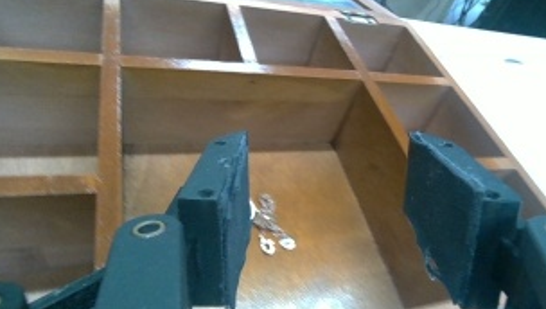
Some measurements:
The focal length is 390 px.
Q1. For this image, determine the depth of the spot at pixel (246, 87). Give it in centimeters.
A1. 19 cm

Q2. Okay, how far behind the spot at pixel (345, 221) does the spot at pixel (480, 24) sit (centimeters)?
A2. 120 cm

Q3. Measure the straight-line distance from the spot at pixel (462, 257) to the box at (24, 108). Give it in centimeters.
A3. 18 cm

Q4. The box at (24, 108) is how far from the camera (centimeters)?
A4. 17 cm

